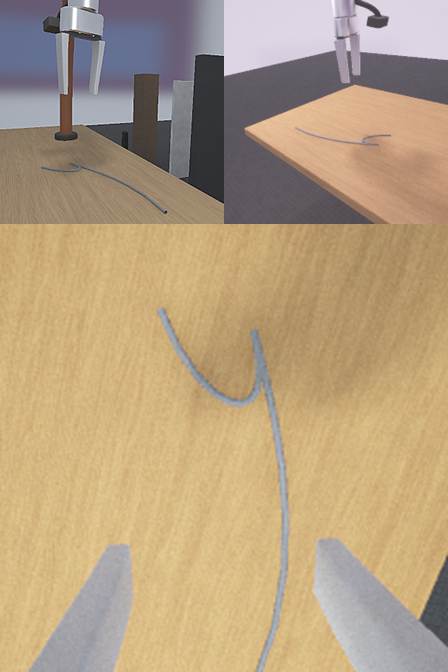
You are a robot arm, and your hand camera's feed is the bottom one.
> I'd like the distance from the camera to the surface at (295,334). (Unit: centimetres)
32.8 cm
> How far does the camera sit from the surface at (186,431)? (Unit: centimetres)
33.9 cm
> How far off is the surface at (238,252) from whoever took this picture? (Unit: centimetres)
31.3 cm
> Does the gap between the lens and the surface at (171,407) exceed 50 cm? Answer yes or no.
no
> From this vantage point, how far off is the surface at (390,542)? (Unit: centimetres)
36.8 cm
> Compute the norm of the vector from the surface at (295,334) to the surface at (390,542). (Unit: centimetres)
19.3 cm
